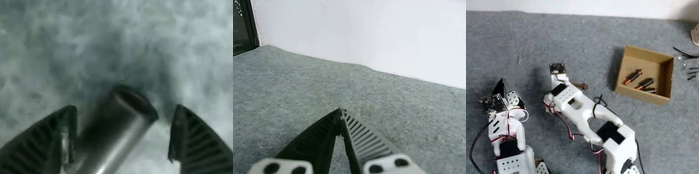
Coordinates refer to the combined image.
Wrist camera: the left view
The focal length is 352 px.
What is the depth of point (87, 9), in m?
0.114
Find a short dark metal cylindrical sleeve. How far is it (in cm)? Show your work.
Pixel: (110, 143)
Endpoints: (89, 125), (128, 154)
Apparent size = √((128 − 89)² + (154 − 125)²) = 49 px
True size ≈ 1.6 cm
Distance from the camera = focal length × true size ÷ apparent size = 352 × 1.6 ÷ 49 = 11.5 cm
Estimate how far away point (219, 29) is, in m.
0.112
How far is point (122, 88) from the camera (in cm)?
11.9
